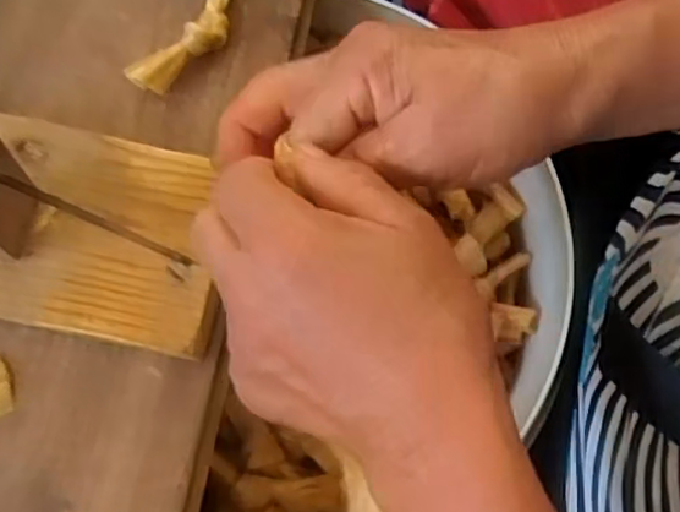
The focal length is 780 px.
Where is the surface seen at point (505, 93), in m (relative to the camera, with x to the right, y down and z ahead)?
(0.056, -0.055, 0.260)

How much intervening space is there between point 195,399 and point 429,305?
6.06 inches

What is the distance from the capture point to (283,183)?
26.9 cm

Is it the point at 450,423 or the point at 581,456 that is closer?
the point at 450,423

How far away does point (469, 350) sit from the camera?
238 mm

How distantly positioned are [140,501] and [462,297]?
0.597 feet

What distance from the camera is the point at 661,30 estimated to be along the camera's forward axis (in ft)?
0.898

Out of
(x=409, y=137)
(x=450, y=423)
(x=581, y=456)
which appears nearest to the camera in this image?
(x=450, y=423)

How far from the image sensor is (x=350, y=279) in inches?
9.58

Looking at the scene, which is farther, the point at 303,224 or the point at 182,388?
the point at 182,388

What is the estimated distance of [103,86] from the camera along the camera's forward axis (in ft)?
1.273

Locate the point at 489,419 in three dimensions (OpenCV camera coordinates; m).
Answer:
(0.045, 0.049, 0.231)

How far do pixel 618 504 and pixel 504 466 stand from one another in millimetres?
107

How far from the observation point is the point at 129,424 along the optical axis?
1.151ft

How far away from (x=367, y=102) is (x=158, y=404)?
167mm

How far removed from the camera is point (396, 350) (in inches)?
9.31

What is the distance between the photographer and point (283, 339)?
0.248 metres

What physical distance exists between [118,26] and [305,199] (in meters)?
0.192

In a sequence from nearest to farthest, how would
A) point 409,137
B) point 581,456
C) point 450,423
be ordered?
point 450,423
point 409,137
point 581,456

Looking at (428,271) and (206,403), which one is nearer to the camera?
(428,271)

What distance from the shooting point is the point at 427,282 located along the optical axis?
0.801 ft

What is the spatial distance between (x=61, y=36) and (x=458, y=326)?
0.264 meters

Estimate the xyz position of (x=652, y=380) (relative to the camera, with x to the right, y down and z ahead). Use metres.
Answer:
(0.109, 0.043, 0.265)
